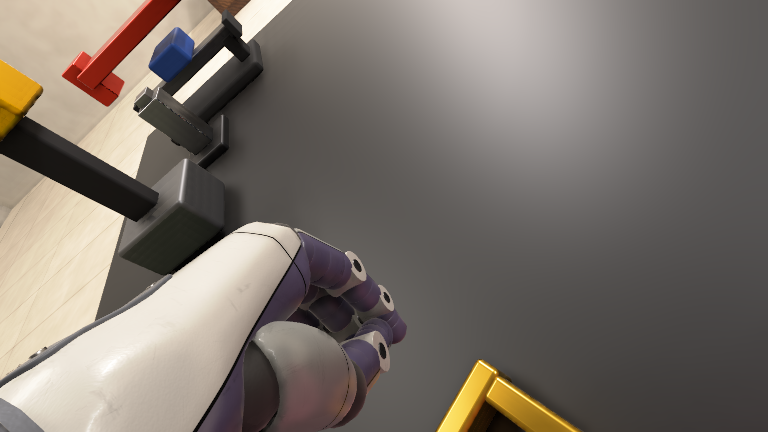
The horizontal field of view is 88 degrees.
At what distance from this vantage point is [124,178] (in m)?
0.57

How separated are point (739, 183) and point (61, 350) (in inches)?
13.29

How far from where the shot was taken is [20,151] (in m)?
0.49

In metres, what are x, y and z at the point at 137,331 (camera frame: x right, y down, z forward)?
(-0.047, 0.022, 0.076)

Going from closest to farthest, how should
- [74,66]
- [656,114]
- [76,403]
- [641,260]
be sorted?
1. [76,403]
2. [641,260]
3. [656,114]
4. [74,66]

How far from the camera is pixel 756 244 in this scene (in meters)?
0.23

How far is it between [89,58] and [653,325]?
108.8cm

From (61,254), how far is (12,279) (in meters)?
1.19

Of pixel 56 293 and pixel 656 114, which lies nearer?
pixel 656 114

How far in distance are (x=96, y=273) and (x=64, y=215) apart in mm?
2145

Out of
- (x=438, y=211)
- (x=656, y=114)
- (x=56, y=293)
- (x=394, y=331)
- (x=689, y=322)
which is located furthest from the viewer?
(x=56, y=293)

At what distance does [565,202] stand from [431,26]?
372 mm

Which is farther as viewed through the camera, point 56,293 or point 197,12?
point 197,12

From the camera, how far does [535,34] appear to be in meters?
0.43

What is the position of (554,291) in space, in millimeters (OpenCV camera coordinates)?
(121, 53, 281)

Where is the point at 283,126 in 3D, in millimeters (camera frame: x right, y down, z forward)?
(-170, -152, 674)

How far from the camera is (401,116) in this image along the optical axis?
0.49m

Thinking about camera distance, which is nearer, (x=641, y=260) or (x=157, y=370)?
(x=157, y=370)

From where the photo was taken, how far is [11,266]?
15.172ft

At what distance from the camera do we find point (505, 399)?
235 millimetres

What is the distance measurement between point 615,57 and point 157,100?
27.43 inches

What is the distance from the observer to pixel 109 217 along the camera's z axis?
11.307 feet

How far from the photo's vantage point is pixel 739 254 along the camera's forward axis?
232 mm
